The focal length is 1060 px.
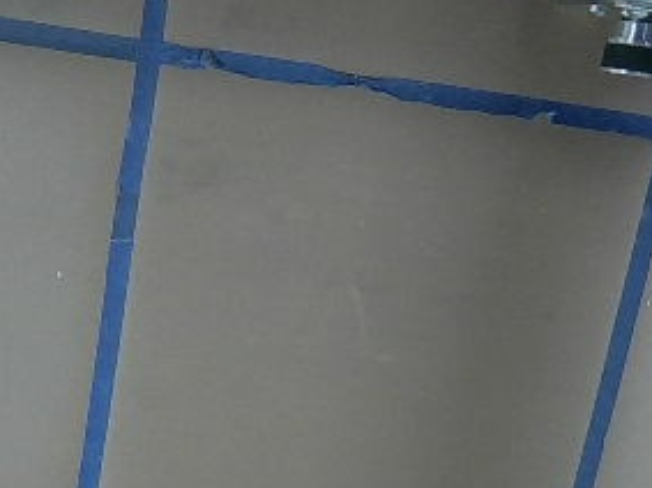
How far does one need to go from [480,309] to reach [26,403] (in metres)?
0.215

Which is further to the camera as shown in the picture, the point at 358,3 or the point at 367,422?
the point at 367,422

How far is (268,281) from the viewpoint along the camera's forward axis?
1.593ft

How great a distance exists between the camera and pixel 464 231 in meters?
0.493

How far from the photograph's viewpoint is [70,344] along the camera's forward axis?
0.479m

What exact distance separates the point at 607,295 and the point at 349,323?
0.121 m

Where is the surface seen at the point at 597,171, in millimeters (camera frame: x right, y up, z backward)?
(122, 33, -496)

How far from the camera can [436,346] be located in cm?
50.4

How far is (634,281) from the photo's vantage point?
0.510m

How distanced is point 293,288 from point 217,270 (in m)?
0.036

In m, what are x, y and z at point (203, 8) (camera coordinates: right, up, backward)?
(-0.052, 0.101, -0.456)

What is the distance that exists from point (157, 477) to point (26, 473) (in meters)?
0.062

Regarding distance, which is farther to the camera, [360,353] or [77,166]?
[360,353]

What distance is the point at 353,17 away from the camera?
46.5 centimetres

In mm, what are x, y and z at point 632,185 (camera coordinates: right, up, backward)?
(139, 27, -500)

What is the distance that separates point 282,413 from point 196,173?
4.75 inches

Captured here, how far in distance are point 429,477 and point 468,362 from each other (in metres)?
0.060

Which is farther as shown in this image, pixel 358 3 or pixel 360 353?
pixel 360 353

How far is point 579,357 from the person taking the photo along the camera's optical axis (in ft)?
1.688

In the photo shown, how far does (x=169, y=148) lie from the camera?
46.6 centimetres

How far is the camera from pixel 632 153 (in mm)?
496
